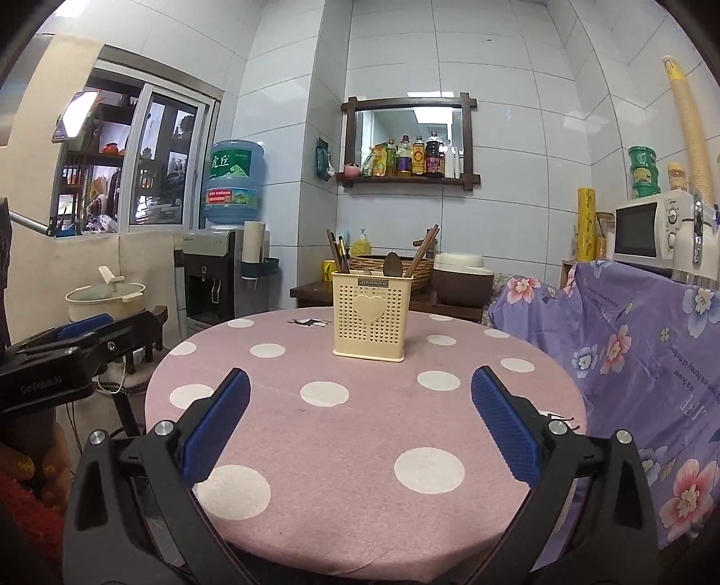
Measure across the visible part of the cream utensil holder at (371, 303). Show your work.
Physical size ≈ 13.0 cm
Opposite edges: (334, 311), (406, 319)
Size in the image = √((406 − 334)² + (319 − 311)²) = 72 px
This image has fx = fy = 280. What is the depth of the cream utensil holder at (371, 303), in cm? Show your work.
Depth = focal length × physical size ÷ size in the image = 280 × 13.0 ÷ 72 = 50.6 cm
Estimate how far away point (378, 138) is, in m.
1.425
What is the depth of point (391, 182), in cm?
140.4
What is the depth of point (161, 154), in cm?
94.3
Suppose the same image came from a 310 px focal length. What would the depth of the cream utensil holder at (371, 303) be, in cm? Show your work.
Depth = focal length × physical size ÷ size in the image = 310 × 13.0 ÷ 72 = 56.0 cm
